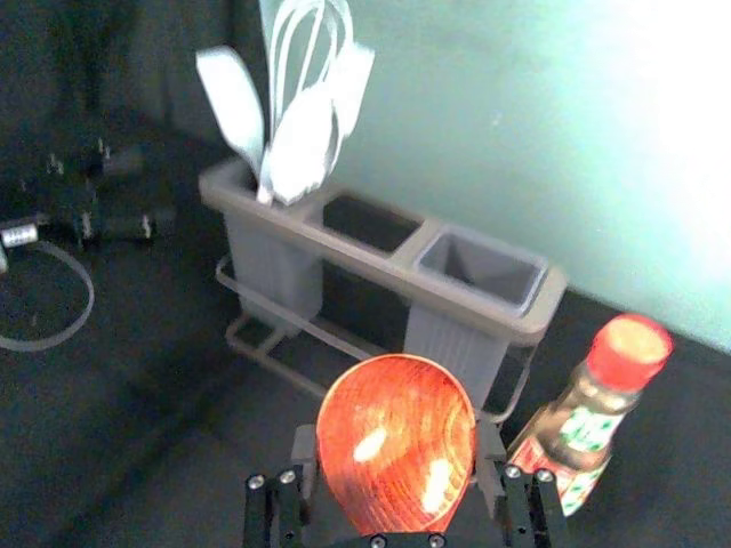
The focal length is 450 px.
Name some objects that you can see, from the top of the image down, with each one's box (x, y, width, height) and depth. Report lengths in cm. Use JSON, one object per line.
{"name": "white spatula", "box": [326, 42, 49, 97], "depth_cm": 26.5}
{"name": "white spatula", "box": [196, 46, 68, 131], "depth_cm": 28.8}
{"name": "white spoon", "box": [263, 83, 77, 121], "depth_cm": 24.9}
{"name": "gray utensil holder", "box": [224, 213, 98, 123], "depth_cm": 31.9}
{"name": "gray utensil holder", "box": [404, 226, 144, 182], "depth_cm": 26.9}
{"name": "bottle with red cap", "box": [508, 314, 165, 202], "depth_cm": 25.8}

